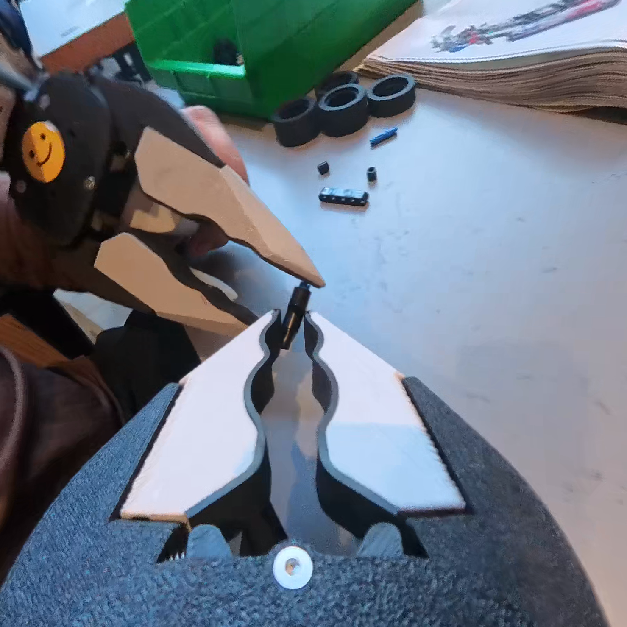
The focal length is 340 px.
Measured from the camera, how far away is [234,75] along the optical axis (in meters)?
0.343

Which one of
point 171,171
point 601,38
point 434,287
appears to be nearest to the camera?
point 171,171

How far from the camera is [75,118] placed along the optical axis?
0.159 meters

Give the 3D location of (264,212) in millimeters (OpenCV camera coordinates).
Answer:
(-21, -42, 151)

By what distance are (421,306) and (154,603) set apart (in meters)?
0.186

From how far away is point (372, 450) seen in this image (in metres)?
0.073

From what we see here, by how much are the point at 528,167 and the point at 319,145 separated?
0.172 m

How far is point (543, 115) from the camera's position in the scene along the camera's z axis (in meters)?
0.275

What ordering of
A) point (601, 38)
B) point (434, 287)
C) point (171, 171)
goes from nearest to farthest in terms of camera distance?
point (171, 171)
point (434, 287)
point (601, 38)

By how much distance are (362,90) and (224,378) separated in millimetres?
314

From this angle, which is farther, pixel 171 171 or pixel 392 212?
pixel 392 212

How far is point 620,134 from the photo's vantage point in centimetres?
24.5

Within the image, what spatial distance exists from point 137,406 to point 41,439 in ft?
0.319

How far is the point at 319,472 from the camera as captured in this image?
0.242 feet

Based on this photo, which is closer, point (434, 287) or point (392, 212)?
point (434, 287)

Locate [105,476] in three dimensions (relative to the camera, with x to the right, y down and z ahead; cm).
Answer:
(-4.2, 3.3, 6.4)

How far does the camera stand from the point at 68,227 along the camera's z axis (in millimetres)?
165

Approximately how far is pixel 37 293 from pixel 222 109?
0.306 m

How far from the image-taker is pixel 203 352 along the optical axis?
8.70 inches

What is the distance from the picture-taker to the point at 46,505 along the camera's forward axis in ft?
0.664

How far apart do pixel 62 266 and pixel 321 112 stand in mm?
255

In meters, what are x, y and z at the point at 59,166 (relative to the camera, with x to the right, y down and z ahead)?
(-0.121, -0.068, 0.164)
